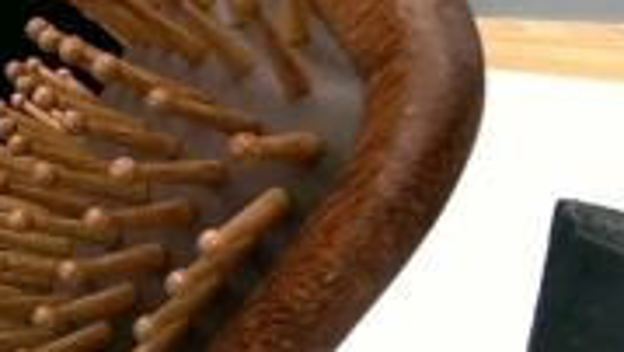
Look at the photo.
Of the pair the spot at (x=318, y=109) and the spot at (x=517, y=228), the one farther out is the spot at (x=517, y=228).
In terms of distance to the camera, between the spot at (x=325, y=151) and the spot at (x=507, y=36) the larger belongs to the spot at (x=507, y=36).
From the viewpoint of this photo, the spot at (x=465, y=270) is 13.7 inches away.
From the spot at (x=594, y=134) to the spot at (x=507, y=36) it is 6.3 inches.
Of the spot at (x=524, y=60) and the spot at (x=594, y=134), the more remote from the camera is the spot at (x=524, y=60).
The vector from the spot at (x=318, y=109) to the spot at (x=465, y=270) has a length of 10.4 inches.
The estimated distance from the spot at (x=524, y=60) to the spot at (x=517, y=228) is 6.8 inches.
